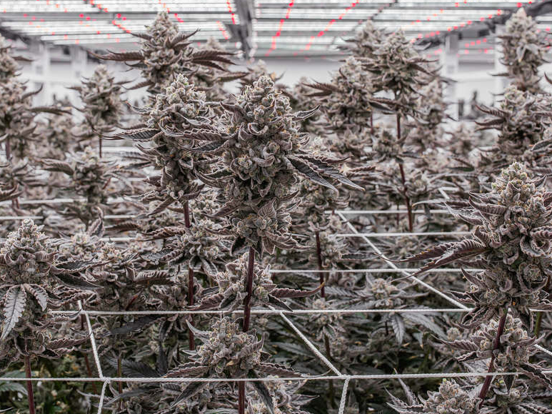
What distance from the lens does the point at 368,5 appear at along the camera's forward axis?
8914mm

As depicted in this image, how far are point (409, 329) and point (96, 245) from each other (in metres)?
1.45

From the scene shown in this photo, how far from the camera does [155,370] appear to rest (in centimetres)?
202

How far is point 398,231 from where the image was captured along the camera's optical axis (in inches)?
119

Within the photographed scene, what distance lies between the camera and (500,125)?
105 inches

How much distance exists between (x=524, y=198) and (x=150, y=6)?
841 cm

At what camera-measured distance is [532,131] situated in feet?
8.58

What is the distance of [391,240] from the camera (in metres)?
2.88

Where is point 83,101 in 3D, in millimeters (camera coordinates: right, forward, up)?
(-944, 2803, 517)

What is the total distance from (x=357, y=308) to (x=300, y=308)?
0.73 feet

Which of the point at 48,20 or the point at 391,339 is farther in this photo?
the point at 48,20

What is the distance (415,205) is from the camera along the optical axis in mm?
2661

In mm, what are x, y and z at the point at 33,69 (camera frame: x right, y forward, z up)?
(-6399, 14952, 3628)

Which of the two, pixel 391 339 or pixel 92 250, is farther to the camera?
pixel 391 339

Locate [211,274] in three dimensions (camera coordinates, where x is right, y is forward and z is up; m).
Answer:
(-0.19, 1.74, -0.20)

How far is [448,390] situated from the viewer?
1.60 metres

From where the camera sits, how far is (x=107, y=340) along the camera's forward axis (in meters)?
1.96

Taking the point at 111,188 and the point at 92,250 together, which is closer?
the point at 92,250

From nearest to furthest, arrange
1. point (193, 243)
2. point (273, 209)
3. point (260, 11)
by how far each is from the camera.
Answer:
1. point (273, 209)
2. point (193, 243)
3. point (260, 11)

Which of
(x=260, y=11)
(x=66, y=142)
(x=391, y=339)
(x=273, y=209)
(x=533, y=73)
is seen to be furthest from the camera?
(x=260, y=11)

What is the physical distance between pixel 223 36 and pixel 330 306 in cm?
1030

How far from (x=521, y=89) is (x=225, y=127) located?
218 centimetres

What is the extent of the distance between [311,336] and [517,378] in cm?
77
